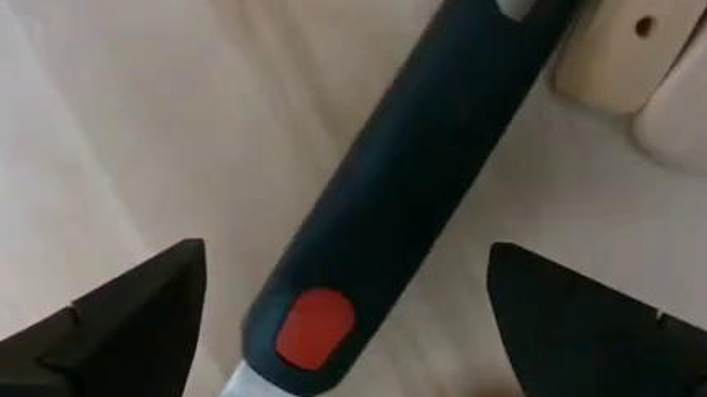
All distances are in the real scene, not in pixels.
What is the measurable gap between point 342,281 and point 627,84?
7.2 cm

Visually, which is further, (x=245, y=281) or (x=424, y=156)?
(x=245, y=281)

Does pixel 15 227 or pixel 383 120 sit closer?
pixel 383 120

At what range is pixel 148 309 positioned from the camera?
0.07 meters

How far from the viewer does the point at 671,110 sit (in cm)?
11.6

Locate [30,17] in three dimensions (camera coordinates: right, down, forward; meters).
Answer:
(-0.079, -0.044, 0.121)

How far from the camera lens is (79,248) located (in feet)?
0.45

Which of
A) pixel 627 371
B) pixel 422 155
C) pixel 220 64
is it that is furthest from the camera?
pixel 220 64

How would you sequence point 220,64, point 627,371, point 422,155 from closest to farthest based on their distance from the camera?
point 627,371 → point 422,155 → point 220,64

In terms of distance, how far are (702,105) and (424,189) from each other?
61 millimetres

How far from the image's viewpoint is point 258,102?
0.12m

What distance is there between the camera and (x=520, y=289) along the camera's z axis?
0.315 feet

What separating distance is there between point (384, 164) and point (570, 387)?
0.05 meters

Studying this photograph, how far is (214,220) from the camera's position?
0.13m

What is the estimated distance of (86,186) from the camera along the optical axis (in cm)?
13.2

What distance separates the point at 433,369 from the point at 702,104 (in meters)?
0.09

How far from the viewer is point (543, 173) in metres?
0.12

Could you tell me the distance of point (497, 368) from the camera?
14.0 cm

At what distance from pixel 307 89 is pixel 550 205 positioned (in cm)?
6.2

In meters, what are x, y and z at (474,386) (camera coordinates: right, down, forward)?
(0.031, 0.048, 0.141)

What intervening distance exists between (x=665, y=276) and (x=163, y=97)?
12.6 centimetres

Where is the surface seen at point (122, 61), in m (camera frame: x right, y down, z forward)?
(-0.056, -0.033, 0.123)

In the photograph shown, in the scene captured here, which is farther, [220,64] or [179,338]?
[220,64]
